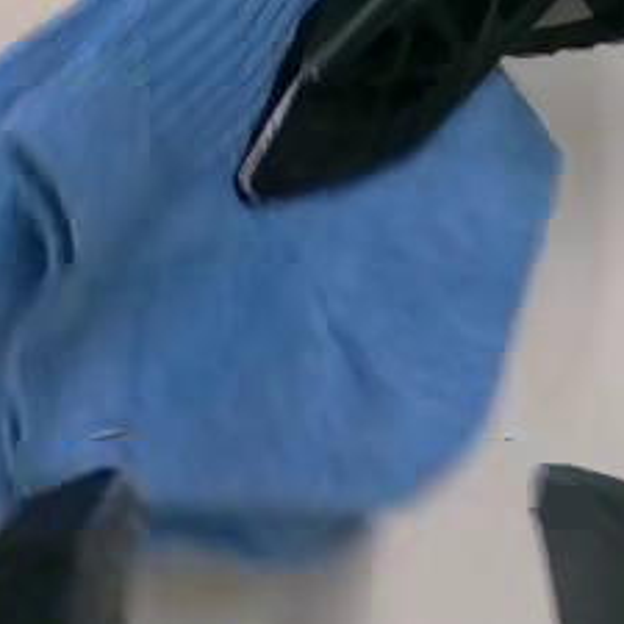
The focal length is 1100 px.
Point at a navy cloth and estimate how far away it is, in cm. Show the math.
Location: (284, 367)
Endpoints: (28, 42), (415, 493)
Span in pixels = sqrt((415 - 28)^2 + (493 - 42)^2) = 594 px
Actual span: about 8.5 cm
Distance = focal length * actual span / span in pixels = 1100 * 8.5 / 594 = 15.7 cm
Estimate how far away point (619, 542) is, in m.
0.082
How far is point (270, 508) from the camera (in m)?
0.167
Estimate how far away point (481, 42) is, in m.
0.183
